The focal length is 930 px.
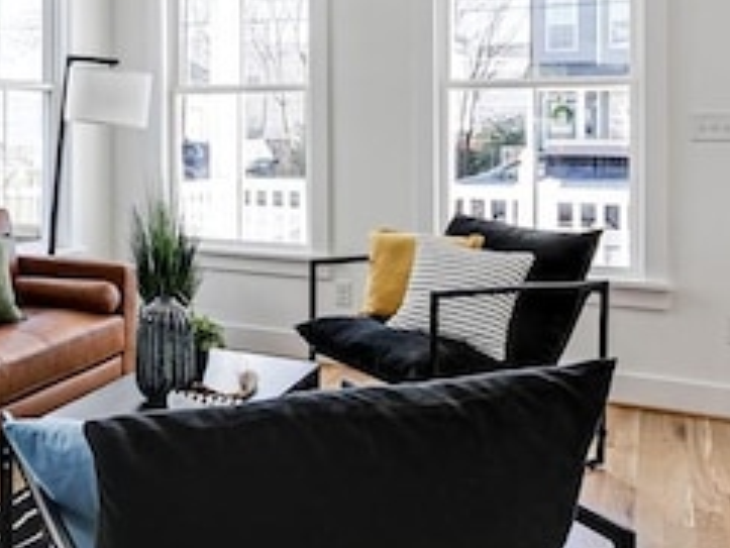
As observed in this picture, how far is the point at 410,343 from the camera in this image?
135 inches

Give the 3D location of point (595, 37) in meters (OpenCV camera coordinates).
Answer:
(0.99, -1.07, 4.36)

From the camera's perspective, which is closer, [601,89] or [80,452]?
[80,452]

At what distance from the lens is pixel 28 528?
276 centimetres

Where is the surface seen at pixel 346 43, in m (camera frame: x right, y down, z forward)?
(-0.10, -1.15, 4.64)

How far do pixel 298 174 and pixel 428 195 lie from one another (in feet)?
2.33

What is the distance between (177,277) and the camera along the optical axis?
4.65 m

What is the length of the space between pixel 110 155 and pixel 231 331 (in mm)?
1191

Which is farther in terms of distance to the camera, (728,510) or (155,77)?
(155,77)

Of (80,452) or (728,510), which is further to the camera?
(728,510)

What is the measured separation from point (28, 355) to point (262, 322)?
1.96 m

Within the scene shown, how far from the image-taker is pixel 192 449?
1.20 m

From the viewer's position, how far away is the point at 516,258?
3542 millimetres

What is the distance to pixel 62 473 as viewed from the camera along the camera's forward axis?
4.44ft

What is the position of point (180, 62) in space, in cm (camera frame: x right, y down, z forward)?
(-102, -117, 498)

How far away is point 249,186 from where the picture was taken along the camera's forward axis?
501cm

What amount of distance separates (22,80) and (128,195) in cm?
98

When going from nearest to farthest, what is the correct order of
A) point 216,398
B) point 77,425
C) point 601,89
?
point 77,425
point 216,398
point 601,89

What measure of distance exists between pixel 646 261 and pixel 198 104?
2323mm

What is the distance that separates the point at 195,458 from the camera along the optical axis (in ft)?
3.95

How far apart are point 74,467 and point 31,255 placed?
306cm

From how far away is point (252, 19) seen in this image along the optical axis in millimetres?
4847

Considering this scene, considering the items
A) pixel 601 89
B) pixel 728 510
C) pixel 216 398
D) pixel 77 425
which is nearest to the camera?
pixel 77 425
